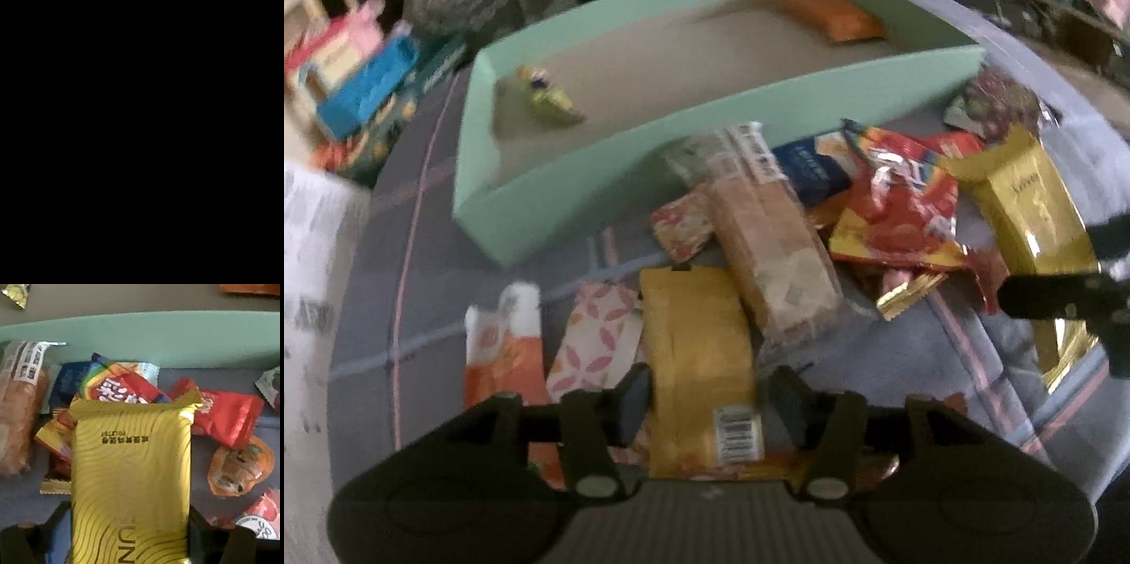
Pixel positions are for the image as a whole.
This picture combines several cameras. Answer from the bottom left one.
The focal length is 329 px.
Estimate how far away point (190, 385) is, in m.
0.242
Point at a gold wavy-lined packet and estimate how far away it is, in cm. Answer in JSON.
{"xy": [130, 493], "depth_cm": 13.1}
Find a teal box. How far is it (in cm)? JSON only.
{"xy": [114, 334], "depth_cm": 24.9}
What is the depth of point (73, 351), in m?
0.270
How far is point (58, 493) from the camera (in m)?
0.220
